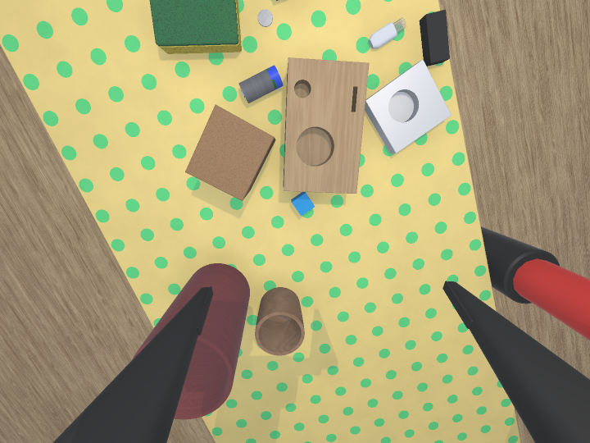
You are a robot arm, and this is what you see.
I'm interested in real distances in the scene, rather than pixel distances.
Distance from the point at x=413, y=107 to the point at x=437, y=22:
0.098 metres
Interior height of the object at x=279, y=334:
0.068 metres
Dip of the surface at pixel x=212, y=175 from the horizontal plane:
0°
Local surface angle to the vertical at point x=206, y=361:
0°
